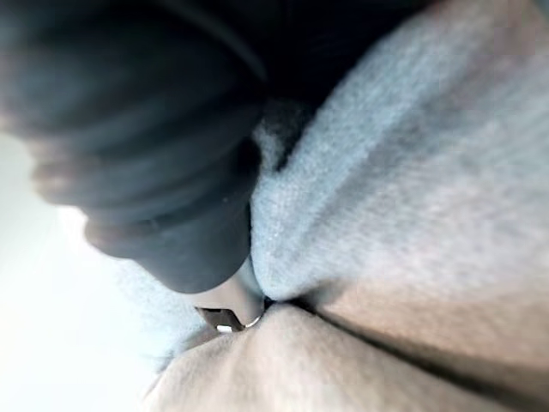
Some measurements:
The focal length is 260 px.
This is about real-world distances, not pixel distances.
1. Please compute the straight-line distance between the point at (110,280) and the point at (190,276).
About 6.2 cm.
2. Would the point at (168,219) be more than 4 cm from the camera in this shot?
yes
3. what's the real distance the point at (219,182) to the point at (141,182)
Roughly 1.8 cm.
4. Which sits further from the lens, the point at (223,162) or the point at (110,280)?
the point at (110,280)
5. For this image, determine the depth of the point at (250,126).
It's about 6.1 cm away.
